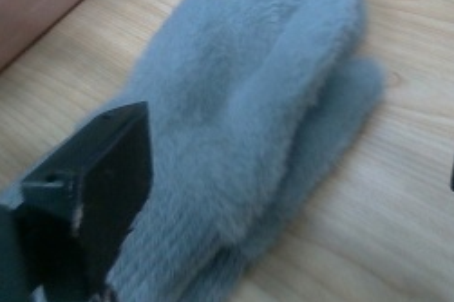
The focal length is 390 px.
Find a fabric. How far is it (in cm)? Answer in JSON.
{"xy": [248, 82], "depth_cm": 17.5}
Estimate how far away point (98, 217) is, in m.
0.07
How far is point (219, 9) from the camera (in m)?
0.19
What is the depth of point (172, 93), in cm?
17.5
